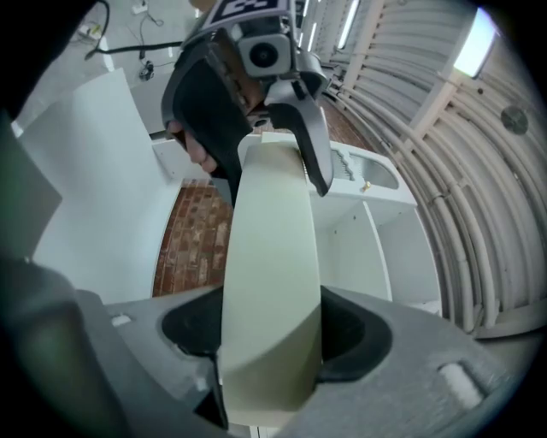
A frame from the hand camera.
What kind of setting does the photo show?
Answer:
It shows an indoor room with white furniture and pipes or ducts along the far side.
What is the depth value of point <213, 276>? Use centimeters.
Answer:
49.8 centimeters
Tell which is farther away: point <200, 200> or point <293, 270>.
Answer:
point <200, 200>
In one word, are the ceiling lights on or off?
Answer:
On
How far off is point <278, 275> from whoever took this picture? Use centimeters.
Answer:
8.9 centimeters
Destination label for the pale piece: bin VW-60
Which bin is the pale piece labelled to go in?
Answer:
The pale piece should go in bin VW-60.
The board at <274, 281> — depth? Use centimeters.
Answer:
8.8 centimeters
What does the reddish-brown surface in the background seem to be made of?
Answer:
Bricks
